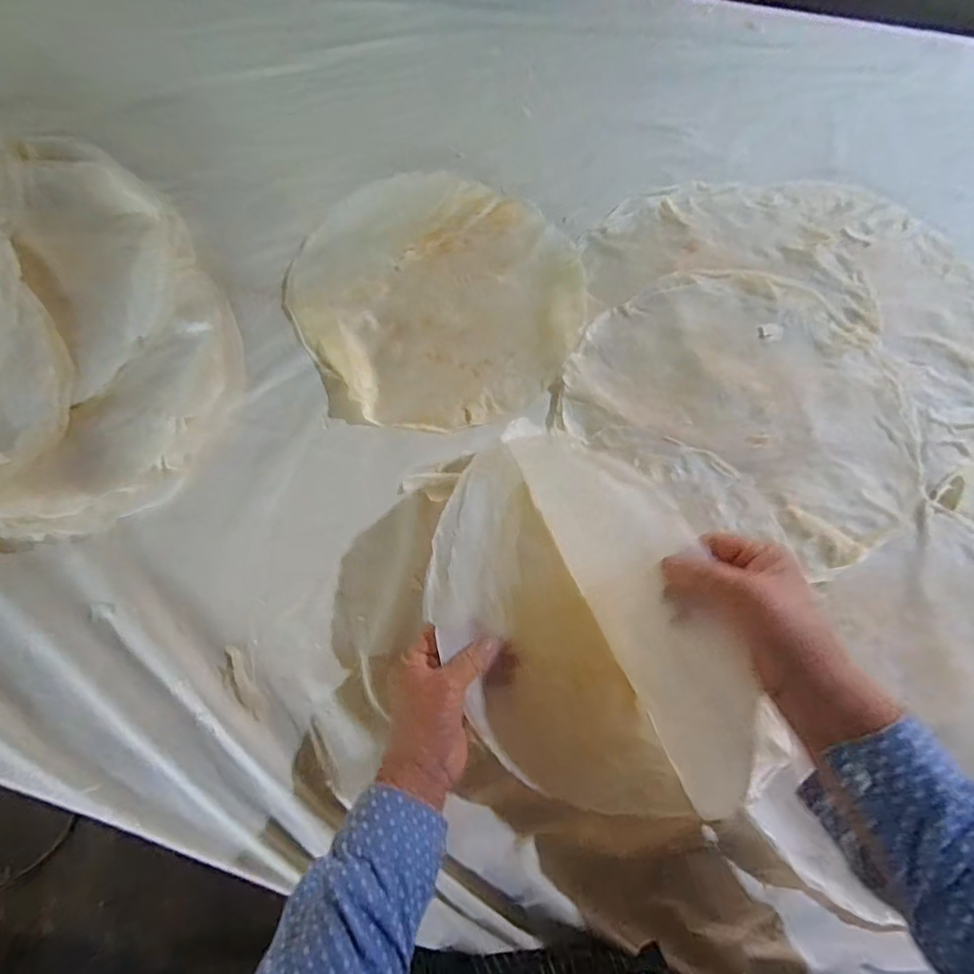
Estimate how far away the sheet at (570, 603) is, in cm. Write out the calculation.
Opposite edges: (519, 434), (678, 816)
Actual span ~ 30.4 cm
Apparent span = sqrt((678 - 519)**2 + (816 - 434)**2) = 414 px
Focal length ~ 530 px
Distance = focal length * actual span / apparent span = 530 * 30.4 / 414 = 38.9 cm
